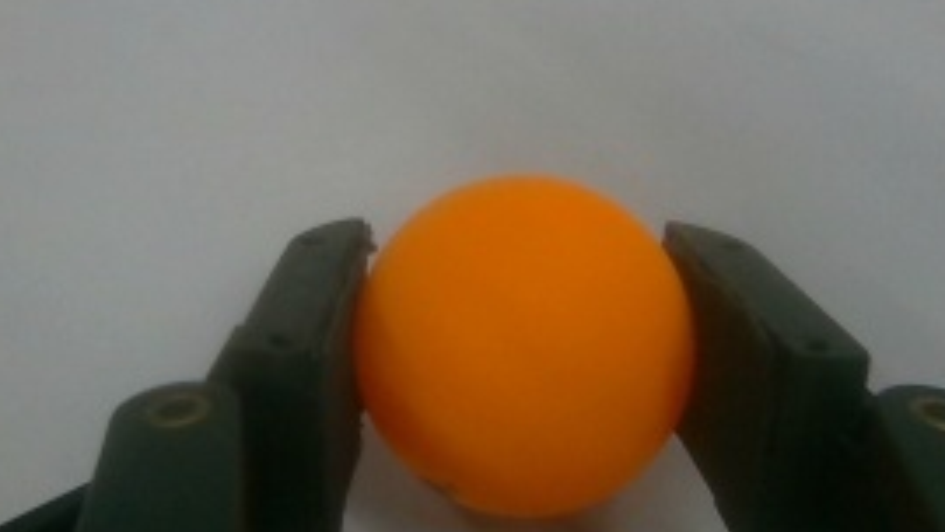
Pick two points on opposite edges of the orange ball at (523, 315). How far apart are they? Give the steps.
Physical span: about 3.5 cm
Edge pixels: (523, 180), (523, 516)
Span in pixels = 516 - 180 = 336 px
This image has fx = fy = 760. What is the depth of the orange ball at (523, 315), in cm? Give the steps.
Depth = focal length * physical span / span in pixels = 760 * 3.5 / 336 = 7.9 cm
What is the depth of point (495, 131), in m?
0.139
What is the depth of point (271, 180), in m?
0.134
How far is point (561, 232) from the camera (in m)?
0.079
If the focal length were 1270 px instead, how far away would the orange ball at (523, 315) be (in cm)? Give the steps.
Depth = focal length * physical span / span in pixels = 1270 * 3.5 / 336 = 13.2 cm
